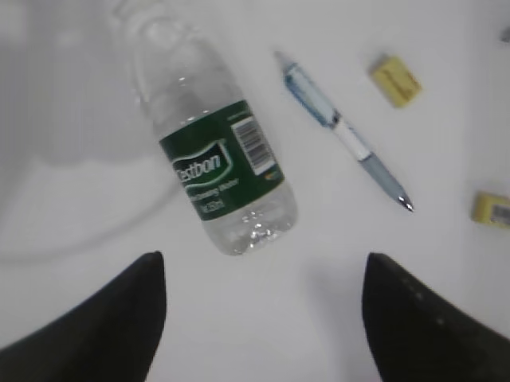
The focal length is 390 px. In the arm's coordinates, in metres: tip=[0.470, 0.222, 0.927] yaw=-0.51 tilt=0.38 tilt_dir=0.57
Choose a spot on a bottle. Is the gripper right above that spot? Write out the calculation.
Bottle: pixel (208, 131)
Where the gripper would land: (226, 226)
Gap right in the picture ≈ -0.011 m
Gap up in the picture ≈ 0.052 m
Picture right, in the arm's axes = (cos(yaw), sin(yaw)) = (cos(-0.51), sin(-0.51)) = (0.873, -0.488)
Picture up, in the arm's axes = (-sin(yaw), cos(yaw)) = (0.488, 0.873)
Move = gap right × picture right + gap up × picture up = -0.011 × (0.873, -0.488) + 0.052 × (0.488, 0.873) = (0.016, 0.051) m
New position = tip + move = (0.470, 0.222) + (0.016, 0.051) = (0.486, 0.273) m
Length of the move = √(0.016² + 0.051²) = 0.053 m
Lined up (within 0.02 m)? 0.053 ≥ 0.02, so no
